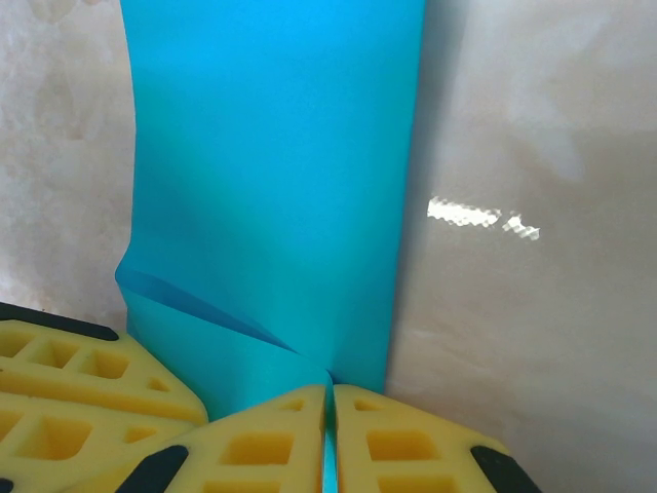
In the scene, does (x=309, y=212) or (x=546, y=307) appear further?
(x=309, y=212)

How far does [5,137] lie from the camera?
16.9 centimetres

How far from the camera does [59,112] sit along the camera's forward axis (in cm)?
14.5

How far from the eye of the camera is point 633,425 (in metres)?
0.064

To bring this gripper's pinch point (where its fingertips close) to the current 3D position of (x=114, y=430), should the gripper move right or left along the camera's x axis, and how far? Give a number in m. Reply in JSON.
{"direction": "left", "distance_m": 0.045}

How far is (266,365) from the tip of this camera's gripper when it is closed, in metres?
0.020

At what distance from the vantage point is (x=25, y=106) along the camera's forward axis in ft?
0.517

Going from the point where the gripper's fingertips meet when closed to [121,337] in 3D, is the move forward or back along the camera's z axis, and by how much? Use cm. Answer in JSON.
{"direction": "forward", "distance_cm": 2.1}

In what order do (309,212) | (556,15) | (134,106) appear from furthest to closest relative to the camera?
(134,106)
(309,212)
(556,15)

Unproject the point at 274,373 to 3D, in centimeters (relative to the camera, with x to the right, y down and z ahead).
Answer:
(-1.4, 3.1, 10.1)

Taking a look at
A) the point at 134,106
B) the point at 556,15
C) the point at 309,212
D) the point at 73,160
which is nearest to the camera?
the point at 556,15

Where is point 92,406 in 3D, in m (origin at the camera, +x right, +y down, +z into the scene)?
(-0.051, 0.034, 0.086)

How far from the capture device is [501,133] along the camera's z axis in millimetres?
70

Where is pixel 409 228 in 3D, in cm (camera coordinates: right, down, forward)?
(1.6, -0.4, 8.0)

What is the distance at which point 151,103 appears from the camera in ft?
0.373

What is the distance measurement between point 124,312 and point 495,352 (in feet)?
0.386

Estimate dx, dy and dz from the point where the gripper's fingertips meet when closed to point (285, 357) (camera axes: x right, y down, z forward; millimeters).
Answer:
(-11, -9, 5)

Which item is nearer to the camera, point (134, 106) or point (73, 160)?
point (134, 106)

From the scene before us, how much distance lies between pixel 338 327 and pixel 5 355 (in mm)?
82

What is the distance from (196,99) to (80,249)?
0.081 metres

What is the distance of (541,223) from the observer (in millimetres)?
68

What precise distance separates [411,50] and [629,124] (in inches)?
1.50

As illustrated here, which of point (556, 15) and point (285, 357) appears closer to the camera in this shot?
point (556, 15)

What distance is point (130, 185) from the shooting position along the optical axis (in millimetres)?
127

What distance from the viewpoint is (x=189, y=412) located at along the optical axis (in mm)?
99

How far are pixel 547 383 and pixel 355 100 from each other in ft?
0.209

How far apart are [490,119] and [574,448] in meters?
0.059
